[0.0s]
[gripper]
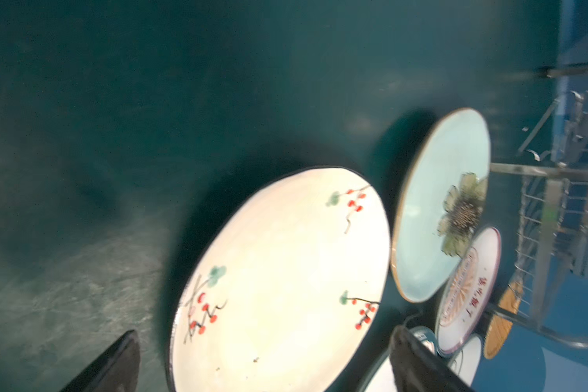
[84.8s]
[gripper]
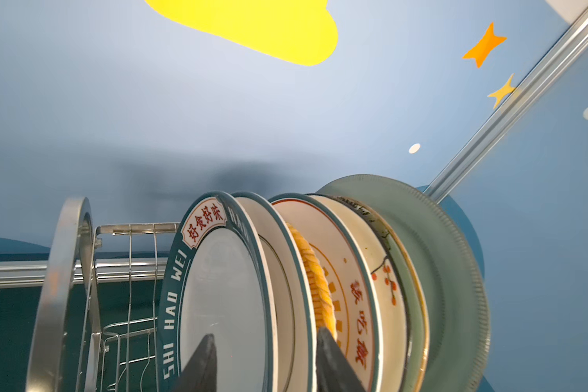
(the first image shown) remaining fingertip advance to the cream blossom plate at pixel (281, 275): 8 cm.
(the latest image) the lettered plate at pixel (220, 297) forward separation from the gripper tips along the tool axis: 9 cm.
